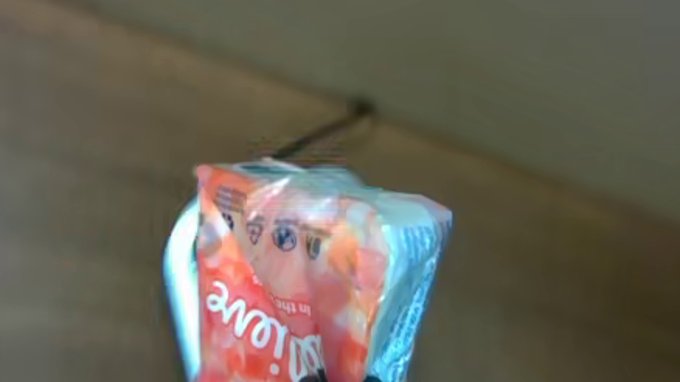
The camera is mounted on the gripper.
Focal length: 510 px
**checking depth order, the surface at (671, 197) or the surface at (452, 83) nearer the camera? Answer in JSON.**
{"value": "surface at (452, 83)"}

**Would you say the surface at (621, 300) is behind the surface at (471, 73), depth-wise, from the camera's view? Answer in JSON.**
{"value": true}

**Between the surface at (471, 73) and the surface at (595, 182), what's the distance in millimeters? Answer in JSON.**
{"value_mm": 163}

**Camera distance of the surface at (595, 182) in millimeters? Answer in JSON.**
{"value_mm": 392}

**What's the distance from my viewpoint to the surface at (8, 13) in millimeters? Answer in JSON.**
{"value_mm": 271}

